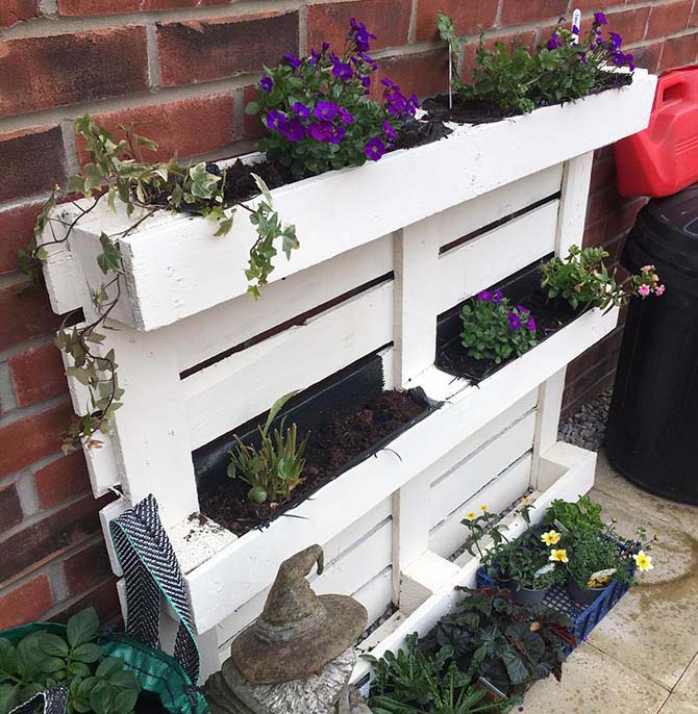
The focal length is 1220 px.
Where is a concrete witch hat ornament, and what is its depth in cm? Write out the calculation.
Location: (297, 627)
Endpoints: (250, 681), (323, 556)
Apparent span = √((323 - 250)² + (681 - 556)²) = 145 px
Real span ≈ 19.1 cm
Depth = focal length × real span / apparent span = 1220 × 19.1 / 145 = 160.7 cm
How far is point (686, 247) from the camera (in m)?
2.416
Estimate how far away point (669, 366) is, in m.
2.576
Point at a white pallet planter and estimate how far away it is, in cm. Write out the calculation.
Location: (346, 325)
Endpoints: (113, 562), (654, 79)
Apparent span = √((654 - 113)² + (562 - 79)²) = 725 px
Real span ≈ 112.1 cm
Depth = focal length × real span / apparent span = 1220 × 112.1 / 725 = 188.6 cm
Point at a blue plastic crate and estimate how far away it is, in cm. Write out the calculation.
Location: (573, 608)
Endpoints: (477, 586), (609, 611)
Apparent span = √((609 - 477)² + (611 - 586)²) = 134 px
Real span ≈ 25.7 cm
Depth = focal length × real span / apparent span = 1220 × 25.7 / 134 = 234.0 cm
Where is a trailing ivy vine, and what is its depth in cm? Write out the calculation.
Location: (141, 203)
Endpoints: (63, 447), (175, 162)
Apparent span = √((175 - 63)² + (447 - 162)²) = 306 px
Real span ≈ 37.3 cm
Depth = focal length × real span / apparent span = 1220 × 37.3 / 306 = 148.7 cm
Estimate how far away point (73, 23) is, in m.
1.450
